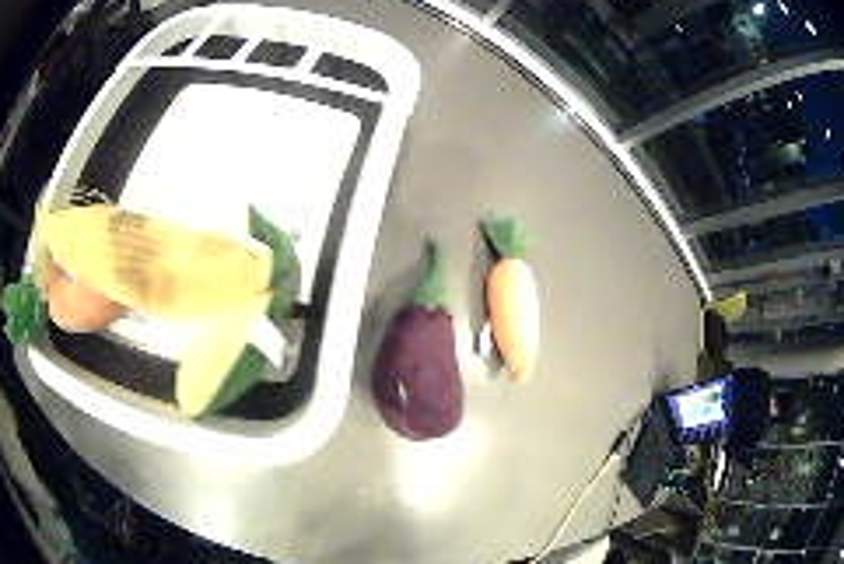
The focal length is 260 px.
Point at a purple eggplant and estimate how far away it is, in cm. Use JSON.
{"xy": [418, 390], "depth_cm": 21.8}
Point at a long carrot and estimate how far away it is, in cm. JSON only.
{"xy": [513, 282], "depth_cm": 31.3}
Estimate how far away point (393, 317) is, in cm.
25.7
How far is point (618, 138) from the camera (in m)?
1.54
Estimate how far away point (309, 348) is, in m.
0.18
